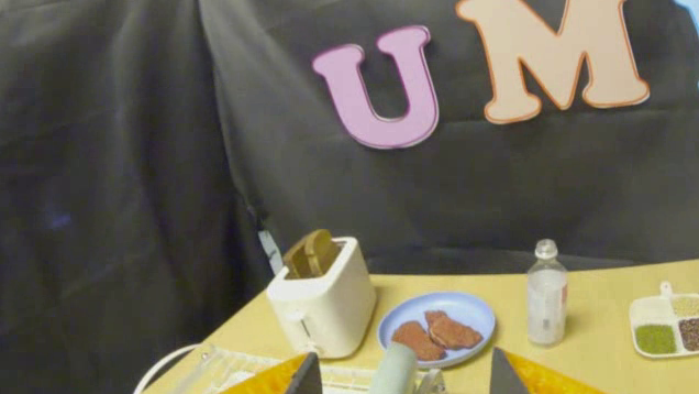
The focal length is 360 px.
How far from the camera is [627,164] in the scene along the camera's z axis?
1.893ft

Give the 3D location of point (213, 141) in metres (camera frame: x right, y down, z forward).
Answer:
(-0.423, -0.197, 1.049)

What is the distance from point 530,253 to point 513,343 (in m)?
0.369

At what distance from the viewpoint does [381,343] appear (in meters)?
0.564

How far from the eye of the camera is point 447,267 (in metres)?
0.927

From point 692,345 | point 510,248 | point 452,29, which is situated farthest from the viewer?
point 510,248

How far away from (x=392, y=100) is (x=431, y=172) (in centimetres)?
21.8

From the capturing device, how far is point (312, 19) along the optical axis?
841 millimetres

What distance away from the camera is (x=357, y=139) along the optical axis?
91.6cm

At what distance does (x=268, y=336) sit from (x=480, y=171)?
0.633m

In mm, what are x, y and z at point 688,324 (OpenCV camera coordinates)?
(502, 219, 327)

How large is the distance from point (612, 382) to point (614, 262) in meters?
0.433

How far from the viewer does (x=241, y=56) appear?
95.8 cm

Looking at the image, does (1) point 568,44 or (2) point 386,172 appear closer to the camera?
(1) point 568,44

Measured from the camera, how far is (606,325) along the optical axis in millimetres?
443

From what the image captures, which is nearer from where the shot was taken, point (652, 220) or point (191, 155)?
point (652, 220)

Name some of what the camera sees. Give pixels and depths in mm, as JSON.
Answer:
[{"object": "plate", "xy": [462, 313], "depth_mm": 607}]

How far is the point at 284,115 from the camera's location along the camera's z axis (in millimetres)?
987
